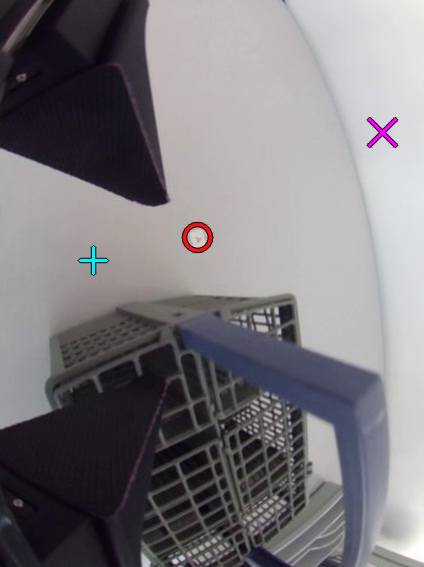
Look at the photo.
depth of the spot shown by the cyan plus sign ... 0.218 m.
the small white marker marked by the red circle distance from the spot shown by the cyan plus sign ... 0.103 m.
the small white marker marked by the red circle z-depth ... 0.272 m.
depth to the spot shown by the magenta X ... 0.393 m.
